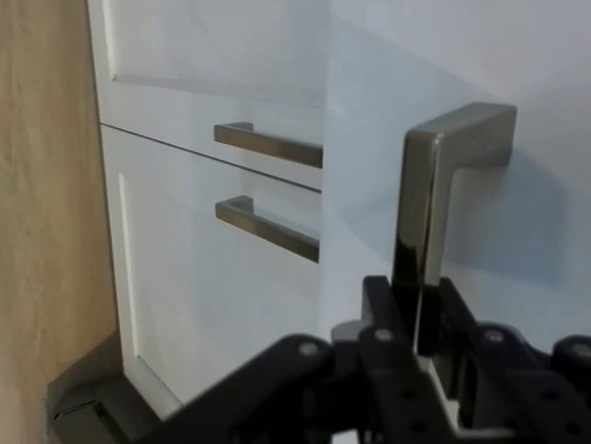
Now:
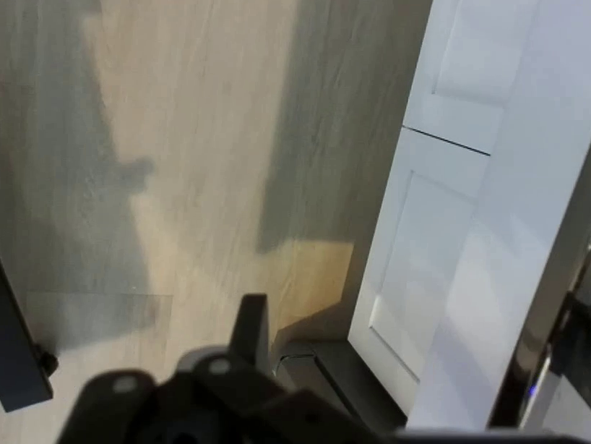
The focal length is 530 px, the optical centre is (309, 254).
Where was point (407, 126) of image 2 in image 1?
[103, 122]
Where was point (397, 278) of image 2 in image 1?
[143, 297]
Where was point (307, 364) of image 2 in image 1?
[85, 415]
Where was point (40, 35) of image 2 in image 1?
out of view
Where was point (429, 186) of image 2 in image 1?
[138, 190]
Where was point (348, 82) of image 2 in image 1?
[30, 83]
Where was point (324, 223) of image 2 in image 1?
[63, 250]
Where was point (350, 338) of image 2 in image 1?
[126, 372]
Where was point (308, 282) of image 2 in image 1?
[67, 320]
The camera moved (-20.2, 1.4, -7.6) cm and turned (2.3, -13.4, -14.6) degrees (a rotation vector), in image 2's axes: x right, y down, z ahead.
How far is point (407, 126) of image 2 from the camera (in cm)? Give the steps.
Same point in image 1: (103, 122)
Lens distortion: small
With the camera's turn undone = (103, 122) rotated by (-2.3, 13.4, 14.6) degrees = (270, 121)
Disparity in x = 270 - 407 = -137 px
Pixels from centre = 270 - 309 = -39 px
Depth = (focal length × move right - pixels from centre × move ahead) / disparity = (530 × (-20.2) - (-39) × (-7.6)) / (-137) = (-10706 - 296.4) / (-137) = -11002.4 / (-137) = 80.3 cm
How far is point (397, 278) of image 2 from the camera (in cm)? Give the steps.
Same point in image 1: (143, 297)
Lens distortion: small
With the camera's turn undone = (143, 297) rotated by (-2.3, 13.4, 14.6) degrees = (263, 290)
Disparity in x = 263 - 397 = -134 px
Pixels from centre = 263 - 309 = -46 px
Depth = (focal length × move right - pixels from centre × move ahead) / disparity = (530 × (-20.2) - (-46) × (-7.6)) / (-134) = (-10706 - 349.6) / (-134) = -11055.6 / (-134) = 82.5 cm
